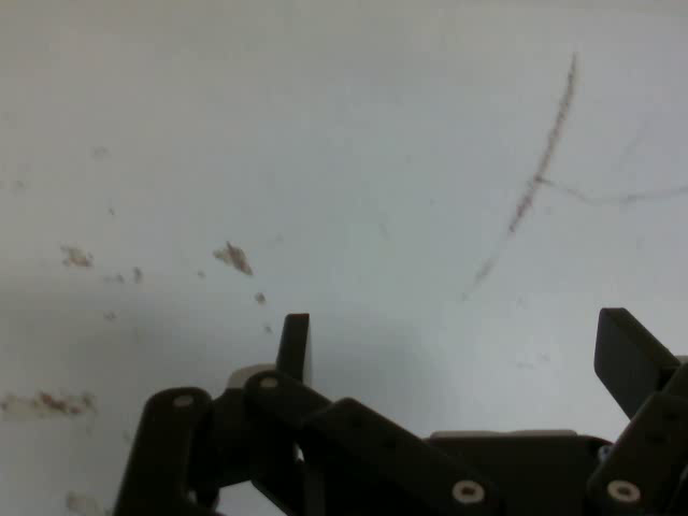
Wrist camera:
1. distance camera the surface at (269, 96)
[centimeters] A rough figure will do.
Roughly 32 centimeters.
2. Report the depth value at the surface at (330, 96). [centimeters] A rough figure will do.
It's roughly 32 centimeters from the lens.
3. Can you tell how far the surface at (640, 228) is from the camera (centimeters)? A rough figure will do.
31 centimeters from the camera.
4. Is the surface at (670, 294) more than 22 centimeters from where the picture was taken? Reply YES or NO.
YES
